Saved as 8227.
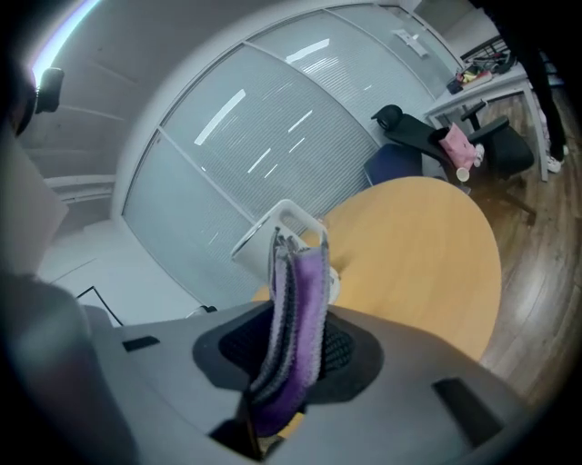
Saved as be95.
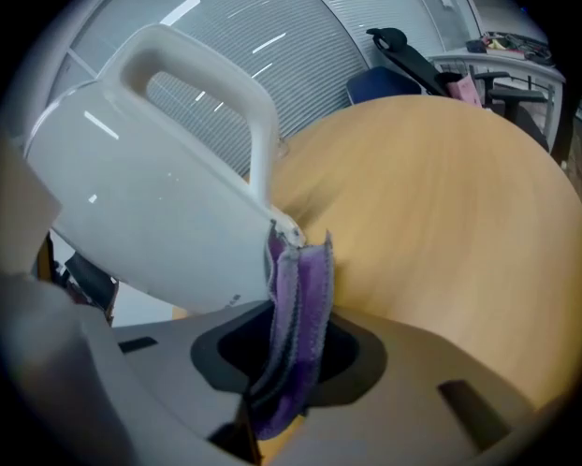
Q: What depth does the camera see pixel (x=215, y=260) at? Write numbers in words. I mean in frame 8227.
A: one thousand sixty-nine millimetres
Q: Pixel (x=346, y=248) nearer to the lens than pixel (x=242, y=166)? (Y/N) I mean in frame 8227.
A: Y
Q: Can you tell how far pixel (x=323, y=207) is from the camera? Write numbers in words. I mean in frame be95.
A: one hundred eighty-seven millimetres
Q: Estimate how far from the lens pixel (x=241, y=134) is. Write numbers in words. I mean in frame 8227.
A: eight hundred nineteen millimetres
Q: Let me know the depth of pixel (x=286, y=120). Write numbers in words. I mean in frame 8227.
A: seven hundred ninety-seven millimetres
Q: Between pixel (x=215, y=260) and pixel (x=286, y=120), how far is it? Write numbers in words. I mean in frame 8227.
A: one thousand two hundred thirty-one millimetres
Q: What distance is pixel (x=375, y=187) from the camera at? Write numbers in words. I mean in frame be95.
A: one hundred forty-eight millimetres
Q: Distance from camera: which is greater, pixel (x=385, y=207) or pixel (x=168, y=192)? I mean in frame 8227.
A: pixel (x=168, y=192)
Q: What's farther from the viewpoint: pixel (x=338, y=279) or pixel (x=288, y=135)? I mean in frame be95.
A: pixel (x=288, y=135)
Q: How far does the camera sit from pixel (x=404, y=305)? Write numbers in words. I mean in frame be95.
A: seventy-seven millimetres
